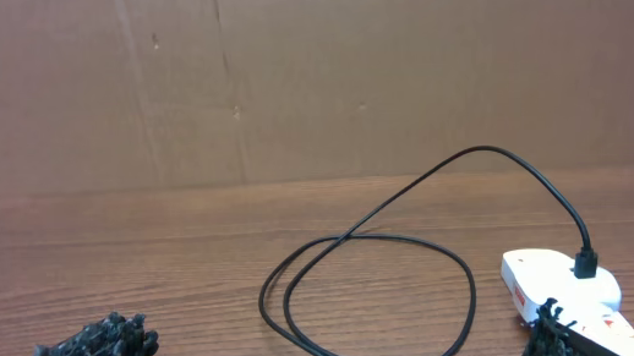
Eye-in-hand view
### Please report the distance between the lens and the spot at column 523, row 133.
Somewhere near 23.3 inches.

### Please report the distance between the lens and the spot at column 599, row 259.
Somewhere near 15.3 inches.

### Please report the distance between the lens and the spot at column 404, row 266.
Somewhere near 16.3 inches.

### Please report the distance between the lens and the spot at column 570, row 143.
Somewhere near 23.2 inches.

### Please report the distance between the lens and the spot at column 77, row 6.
Somewhere near 22.8 inches.

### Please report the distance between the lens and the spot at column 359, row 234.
Somewhere near 19.0 inches.

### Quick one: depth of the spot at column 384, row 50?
I'd estimate 22.2 inches.

